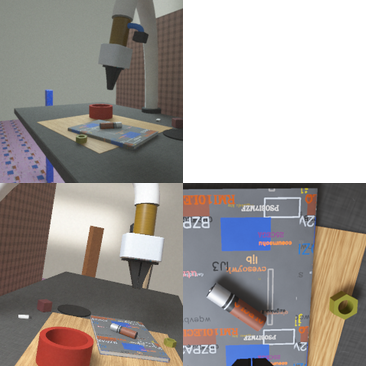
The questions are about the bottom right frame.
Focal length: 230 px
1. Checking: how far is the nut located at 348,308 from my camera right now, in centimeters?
approx. 27.0 cm
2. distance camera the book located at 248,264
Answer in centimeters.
approx. 23.9 cm
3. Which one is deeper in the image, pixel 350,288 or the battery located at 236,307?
pixel 350,288
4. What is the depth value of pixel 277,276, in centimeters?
approx. 24.6 cm
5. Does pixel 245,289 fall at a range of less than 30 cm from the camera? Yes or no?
yes
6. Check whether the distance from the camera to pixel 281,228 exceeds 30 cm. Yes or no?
no
